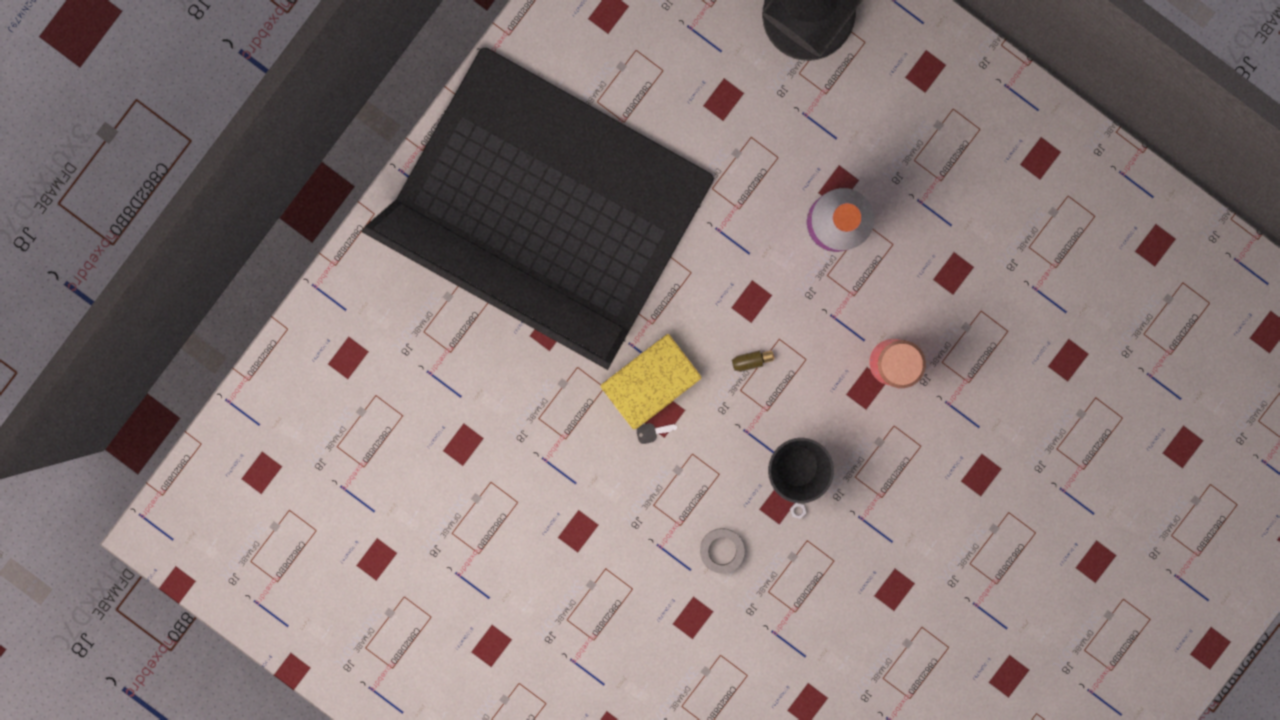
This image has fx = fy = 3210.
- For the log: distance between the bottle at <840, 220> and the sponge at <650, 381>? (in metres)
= 0.32
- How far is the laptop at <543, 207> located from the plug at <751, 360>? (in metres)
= 0.29
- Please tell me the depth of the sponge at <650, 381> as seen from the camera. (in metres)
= 3.61
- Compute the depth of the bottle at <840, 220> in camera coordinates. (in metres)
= 3.44
